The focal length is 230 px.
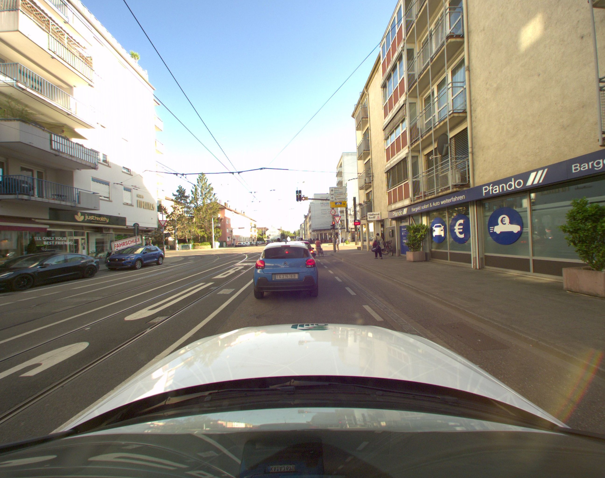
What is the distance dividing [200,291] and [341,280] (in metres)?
4.79

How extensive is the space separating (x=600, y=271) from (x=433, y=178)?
631 centimetres

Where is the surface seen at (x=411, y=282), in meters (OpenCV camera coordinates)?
(3.12, 1.34, 6.74)

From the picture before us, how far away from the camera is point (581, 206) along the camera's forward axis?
457 cm

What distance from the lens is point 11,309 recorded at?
5863 millimetres

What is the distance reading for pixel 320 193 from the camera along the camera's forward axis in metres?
74.3

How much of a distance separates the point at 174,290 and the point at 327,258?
12580 millimetres

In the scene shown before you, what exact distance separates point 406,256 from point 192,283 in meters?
10.1

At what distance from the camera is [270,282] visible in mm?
5605

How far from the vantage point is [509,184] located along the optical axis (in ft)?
21.0

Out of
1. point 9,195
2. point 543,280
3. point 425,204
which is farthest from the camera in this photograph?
point 9,195

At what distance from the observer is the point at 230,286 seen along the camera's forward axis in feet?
25.3

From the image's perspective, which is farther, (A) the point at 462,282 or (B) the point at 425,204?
(B) the point at 425,204

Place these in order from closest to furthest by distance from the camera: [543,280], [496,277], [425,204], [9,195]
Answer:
[543,280] < [496,277] < [425,204] < [9,195]

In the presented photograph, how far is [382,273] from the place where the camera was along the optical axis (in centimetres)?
869

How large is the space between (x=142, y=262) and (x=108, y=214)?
612cm

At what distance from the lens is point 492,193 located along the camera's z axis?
7.00 meters

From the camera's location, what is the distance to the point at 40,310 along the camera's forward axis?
18.1ft

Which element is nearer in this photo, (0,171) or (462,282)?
(462,282)

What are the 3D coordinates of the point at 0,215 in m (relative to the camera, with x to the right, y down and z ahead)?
(-15.46, -1.09, 11.41)

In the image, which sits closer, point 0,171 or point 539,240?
point 539,240

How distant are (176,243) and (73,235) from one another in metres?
44.5

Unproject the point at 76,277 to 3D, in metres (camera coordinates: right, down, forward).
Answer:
(-11.67, 2.01, 11.49)
